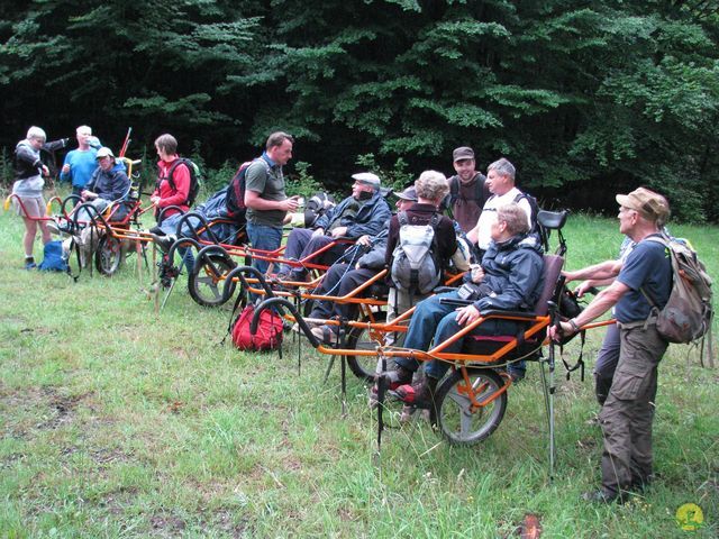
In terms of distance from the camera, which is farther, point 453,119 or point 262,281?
point 453,119

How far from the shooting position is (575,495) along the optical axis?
3.60 meters

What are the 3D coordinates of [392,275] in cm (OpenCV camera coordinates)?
(24, 4, 482)

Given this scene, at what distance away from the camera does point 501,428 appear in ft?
14.6

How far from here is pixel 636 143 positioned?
1891 centimetres

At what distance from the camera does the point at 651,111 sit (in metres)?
18.0

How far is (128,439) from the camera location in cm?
411

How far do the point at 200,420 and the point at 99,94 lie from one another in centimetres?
1605

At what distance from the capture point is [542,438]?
14.3 feet

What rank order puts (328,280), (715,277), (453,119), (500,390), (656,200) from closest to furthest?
1. (656,200)
2. (500,390)
3. (328,280)
4. (715,277)
5. (453,119)

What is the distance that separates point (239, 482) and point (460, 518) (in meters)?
1.22

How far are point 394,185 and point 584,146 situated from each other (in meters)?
5.75

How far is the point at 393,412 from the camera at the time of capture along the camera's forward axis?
4547mm

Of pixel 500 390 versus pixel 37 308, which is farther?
pixel 37 308

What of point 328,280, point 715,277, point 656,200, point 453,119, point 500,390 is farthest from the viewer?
point 453,119

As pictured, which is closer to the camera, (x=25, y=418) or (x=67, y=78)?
(x=25, y=418)

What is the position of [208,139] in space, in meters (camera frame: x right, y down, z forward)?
(-4.33, -3.72, 19.03)

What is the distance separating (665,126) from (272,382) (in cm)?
1722

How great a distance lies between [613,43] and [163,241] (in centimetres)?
1564

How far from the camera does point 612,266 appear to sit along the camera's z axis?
439cm

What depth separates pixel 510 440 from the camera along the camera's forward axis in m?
4.28

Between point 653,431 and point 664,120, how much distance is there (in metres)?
16.2

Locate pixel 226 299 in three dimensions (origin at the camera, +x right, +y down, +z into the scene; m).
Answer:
(-1.31, 0.29, 6.52)
